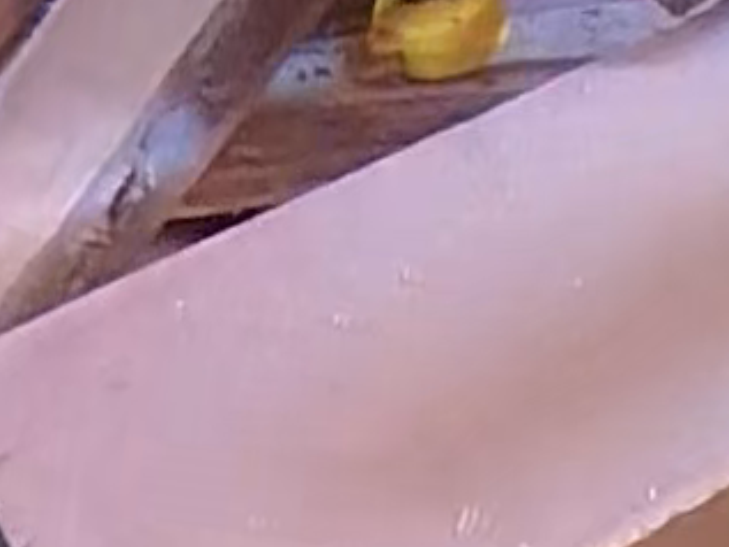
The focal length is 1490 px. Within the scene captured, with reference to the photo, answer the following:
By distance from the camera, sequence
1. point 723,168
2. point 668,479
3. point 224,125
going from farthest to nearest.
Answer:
1. point 224,125
2. point 723,168
3. point 668,479

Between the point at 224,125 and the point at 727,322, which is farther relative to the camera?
the point at 224,125

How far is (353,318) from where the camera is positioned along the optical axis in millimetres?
675

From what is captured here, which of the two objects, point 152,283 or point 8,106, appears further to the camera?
point 8,106

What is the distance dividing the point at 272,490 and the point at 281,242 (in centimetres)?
11.4

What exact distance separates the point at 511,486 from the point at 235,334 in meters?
0.14

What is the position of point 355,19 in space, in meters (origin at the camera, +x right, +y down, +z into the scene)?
(-0.006, -0.154, 0.906)

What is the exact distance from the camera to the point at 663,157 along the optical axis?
2.366 ft

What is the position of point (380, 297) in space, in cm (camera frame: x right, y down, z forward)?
(0.7, 1.1, 67.8)

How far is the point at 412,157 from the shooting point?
704mm

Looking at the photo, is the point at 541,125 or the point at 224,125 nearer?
the point at 541,125

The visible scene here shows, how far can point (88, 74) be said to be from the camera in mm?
745

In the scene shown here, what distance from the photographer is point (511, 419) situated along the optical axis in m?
0.67

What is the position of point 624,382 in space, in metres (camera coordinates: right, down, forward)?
(0.118, 0.050, 0.675)

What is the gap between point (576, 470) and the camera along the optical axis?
0.65 meters

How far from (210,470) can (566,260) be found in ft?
0.63

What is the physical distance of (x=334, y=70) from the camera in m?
0.86

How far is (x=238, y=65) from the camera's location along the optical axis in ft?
2.59

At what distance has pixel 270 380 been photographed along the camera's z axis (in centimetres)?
66.1

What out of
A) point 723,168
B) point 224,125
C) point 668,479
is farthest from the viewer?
point 224,125

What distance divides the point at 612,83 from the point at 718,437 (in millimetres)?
185

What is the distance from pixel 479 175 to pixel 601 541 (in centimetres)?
17.7

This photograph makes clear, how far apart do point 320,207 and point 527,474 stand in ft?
0.51
